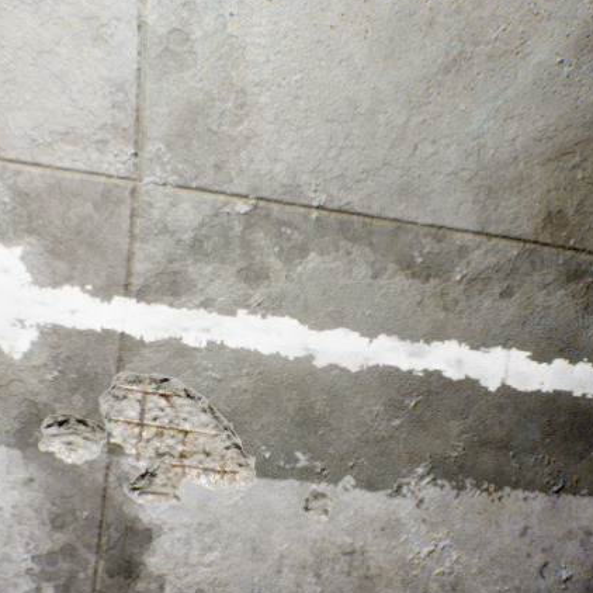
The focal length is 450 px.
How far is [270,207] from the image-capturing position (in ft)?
5.12

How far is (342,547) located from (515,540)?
0.69 meters

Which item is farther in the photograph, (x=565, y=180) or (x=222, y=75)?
(x=565, y=180)

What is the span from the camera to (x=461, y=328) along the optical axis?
1.67 m

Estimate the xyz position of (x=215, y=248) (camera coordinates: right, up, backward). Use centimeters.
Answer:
(-28, 16, -156)

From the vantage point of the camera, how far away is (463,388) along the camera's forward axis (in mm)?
1682

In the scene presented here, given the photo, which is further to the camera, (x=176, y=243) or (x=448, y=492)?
(x=448, y=492)

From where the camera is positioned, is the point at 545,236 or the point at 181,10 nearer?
the point at 181,10

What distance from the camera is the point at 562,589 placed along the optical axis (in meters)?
1.75

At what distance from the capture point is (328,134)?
1.53 meters

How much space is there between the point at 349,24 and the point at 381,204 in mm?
522

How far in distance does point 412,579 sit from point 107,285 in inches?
62.1

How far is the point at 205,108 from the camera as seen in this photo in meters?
1.48

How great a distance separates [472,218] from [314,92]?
673 mm

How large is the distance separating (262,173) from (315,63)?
13.7 inches

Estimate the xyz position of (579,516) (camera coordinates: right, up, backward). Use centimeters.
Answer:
(111, -88, -178)

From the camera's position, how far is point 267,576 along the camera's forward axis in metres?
1.58

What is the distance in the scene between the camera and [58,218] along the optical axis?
150 centimetres

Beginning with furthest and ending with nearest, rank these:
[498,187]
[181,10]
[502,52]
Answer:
[498,187] > [502,52] > [181,10]

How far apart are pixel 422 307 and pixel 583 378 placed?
705 millimetres

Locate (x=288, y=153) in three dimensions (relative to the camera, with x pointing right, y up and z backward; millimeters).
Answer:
(-33, 452, -1531)

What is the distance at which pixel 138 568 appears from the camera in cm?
152

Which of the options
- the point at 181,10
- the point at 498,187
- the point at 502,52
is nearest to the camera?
the point at 181,10
